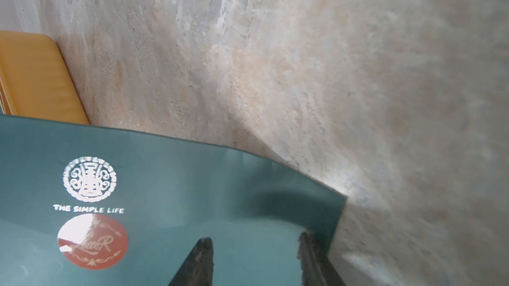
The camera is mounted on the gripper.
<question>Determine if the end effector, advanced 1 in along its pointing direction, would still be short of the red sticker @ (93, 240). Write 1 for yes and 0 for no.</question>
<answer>0</answer>
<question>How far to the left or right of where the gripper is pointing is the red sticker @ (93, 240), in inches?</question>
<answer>left by 3.2 in</answer>
